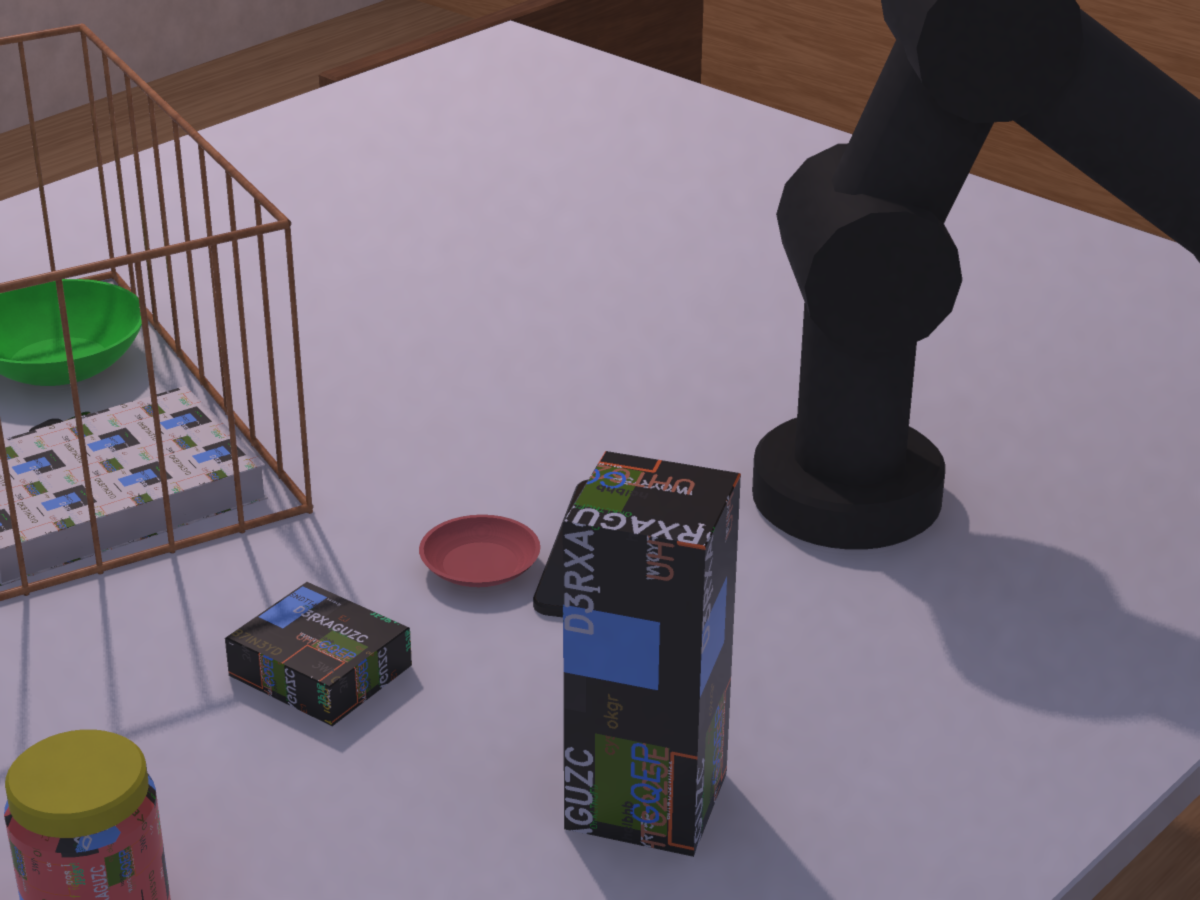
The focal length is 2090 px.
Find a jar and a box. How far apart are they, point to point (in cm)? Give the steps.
Jar: pixel (85, 820), depth ≈ 98.3 cm
Box: pixel (648, 649), depth ≈ 104.8 cm
Difference in the image plane ≈ 27.6 cm
Depth difference = 104.8 - 98.3 = 6.5 cm
Total distance = √(difference in the image plane² + depth difference²) = √(27.6² + 6.5²) = 28.4 cm
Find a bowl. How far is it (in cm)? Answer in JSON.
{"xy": [40, 332], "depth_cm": 159.1}
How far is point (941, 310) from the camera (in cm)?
128.1
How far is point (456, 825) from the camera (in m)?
1.13
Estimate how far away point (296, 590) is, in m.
1.27
